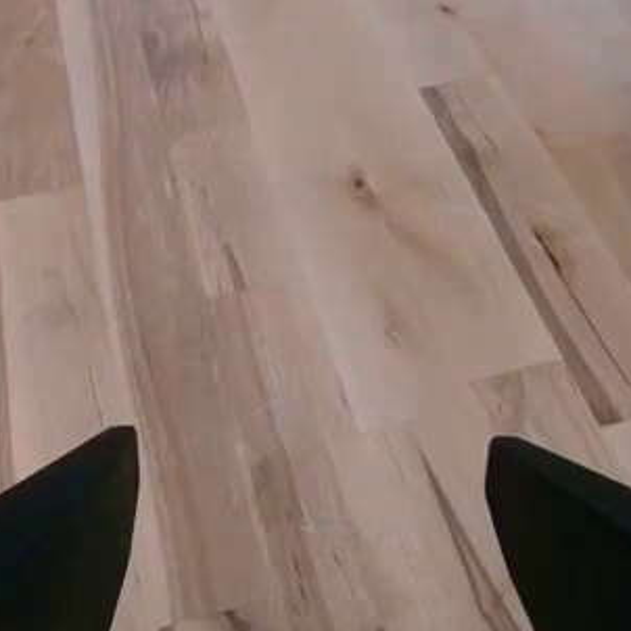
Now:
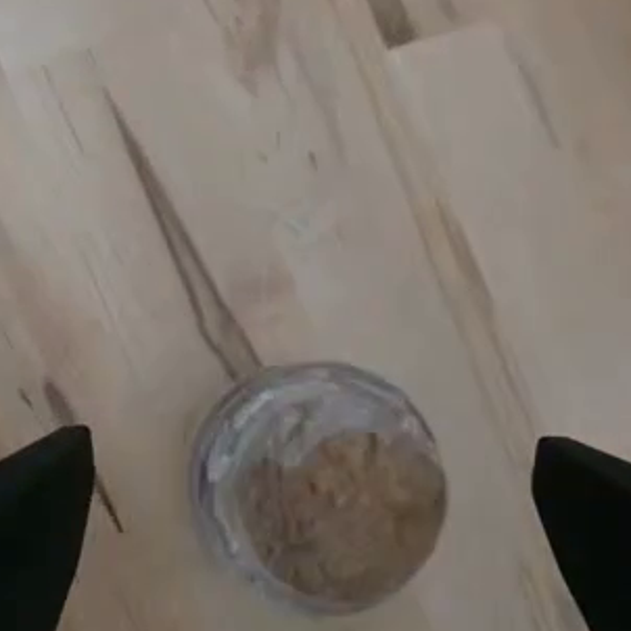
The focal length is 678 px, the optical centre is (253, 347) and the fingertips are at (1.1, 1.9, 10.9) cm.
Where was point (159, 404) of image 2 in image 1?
out of view
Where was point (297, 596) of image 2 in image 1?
out of view
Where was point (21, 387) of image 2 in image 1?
[362, 630]
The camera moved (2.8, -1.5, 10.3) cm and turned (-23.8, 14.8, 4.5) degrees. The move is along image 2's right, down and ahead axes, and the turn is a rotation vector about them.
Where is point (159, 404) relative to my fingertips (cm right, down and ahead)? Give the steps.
In image 1: out of view, so can't triangulate
Estimated depth ~ 15.1 cm
Right of the camera = (x - centre x) * depth / focal length = (159 - 253) * 15.1 / 678 = -2.1 cm
Down from the camera = (y - centre y) * depth / focal length = (404 - 347) * 15.1 / 678 = 1.3 cm
From the fingertips = (right, down, depth) - fingertips = (-2.1, 1.3, 15.1) - (1.1, 1.9, 10.9) = (-3.2, -0.6, 4.2) cm
Between the fingers? no
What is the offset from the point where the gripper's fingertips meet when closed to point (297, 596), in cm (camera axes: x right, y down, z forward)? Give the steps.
In image 1: out of view, so can't triangulate
Estimated depth ~ 9.7 cm
Right of the camera = (x - centre x) * depth / focal length = (297 - 253) * 9.7 / 678 = 0.6 cm
Down from the camera = (y - centre y) * depth / focal length = (596 - 347) * 9.7 / 678 = 3.6 cm
From the fingertips = (right, down, depth) - fingertips = (0.6, 3.6, 9.7) - (1.1, 1.9, 10.9) = (-0.5, 1.7, -1.2) cm
Between the fingers? maybe
